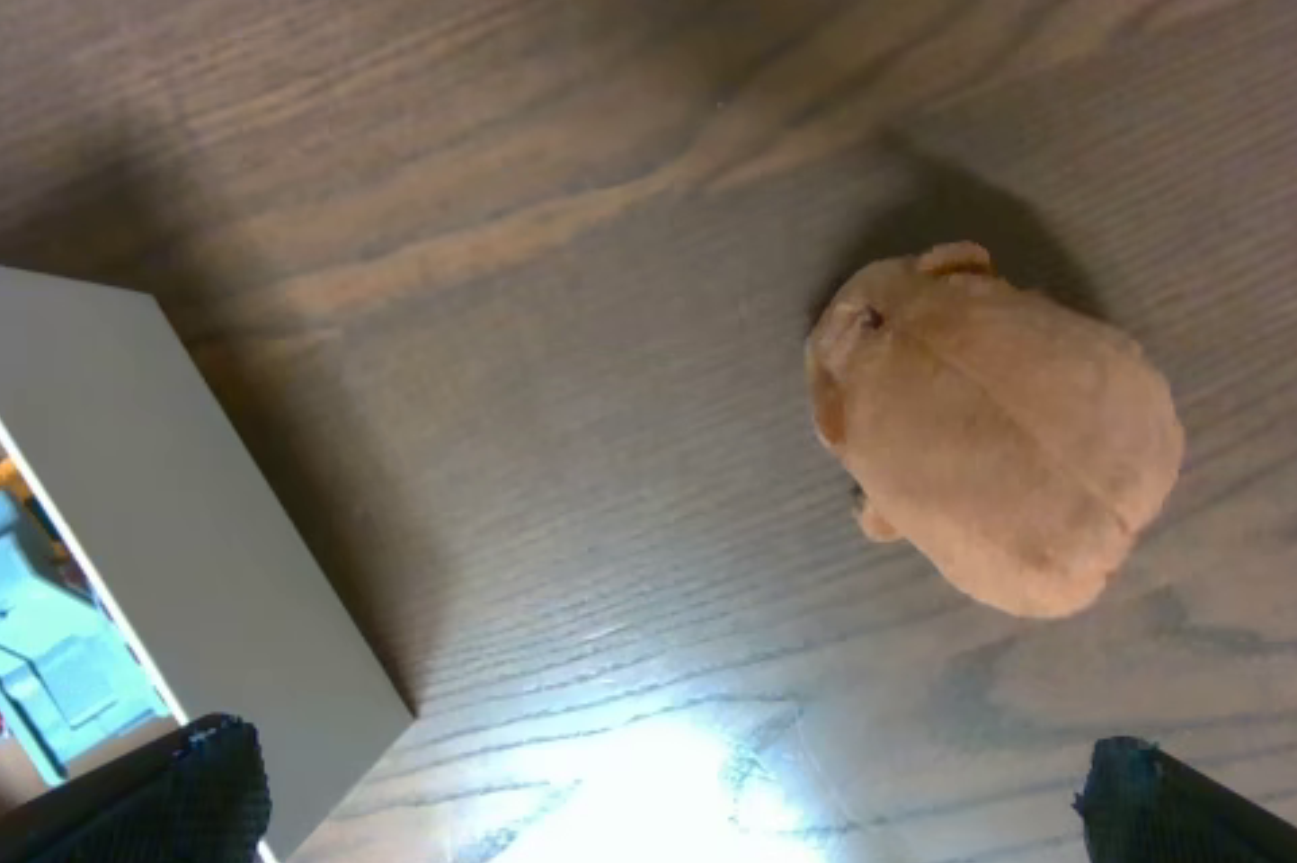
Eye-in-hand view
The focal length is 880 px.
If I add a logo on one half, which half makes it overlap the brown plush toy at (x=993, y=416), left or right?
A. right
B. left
A
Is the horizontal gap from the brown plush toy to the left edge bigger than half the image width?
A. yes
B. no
A
